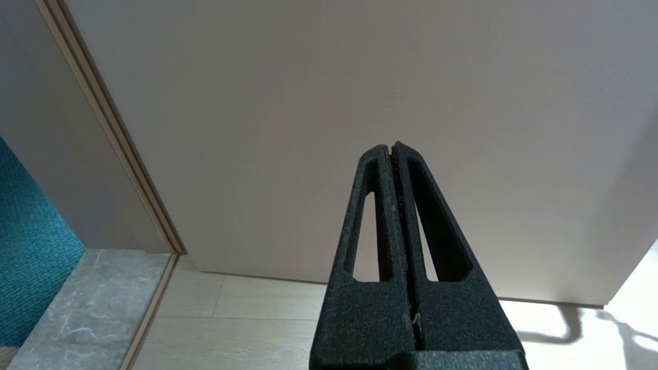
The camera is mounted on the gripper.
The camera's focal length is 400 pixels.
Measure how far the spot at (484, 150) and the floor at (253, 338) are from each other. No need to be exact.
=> about 60 cm
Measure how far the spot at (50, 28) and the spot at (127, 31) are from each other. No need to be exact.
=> about 13 cm
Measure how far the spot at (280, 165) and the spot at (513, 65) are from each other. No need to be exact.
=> about 40 cm
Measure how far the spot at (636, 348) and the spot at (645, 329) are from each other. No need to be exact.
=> about 5 cm
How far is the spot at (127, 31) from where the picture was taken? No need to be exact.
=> about 58 cm
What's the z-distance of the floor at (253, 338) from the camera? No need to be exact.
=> about 85 cm
